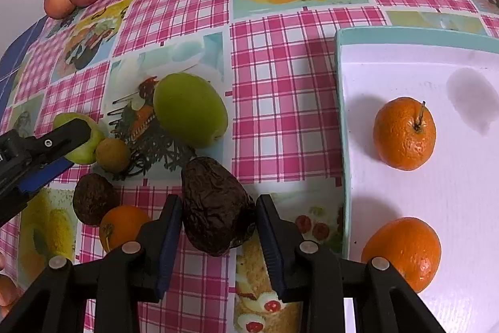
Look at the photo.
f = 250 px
width across the large green fruit at pixel (x=190, y=109): 3.7 centimetres
depth to the large green fruit at pixel (x=190, y=109): 13.1 centimetres
deeper object, the dark wrinkled avocado at pixel (x=216, y=206) vs the small brown fruit at pixel (x=112, y=154): the small brown fruit
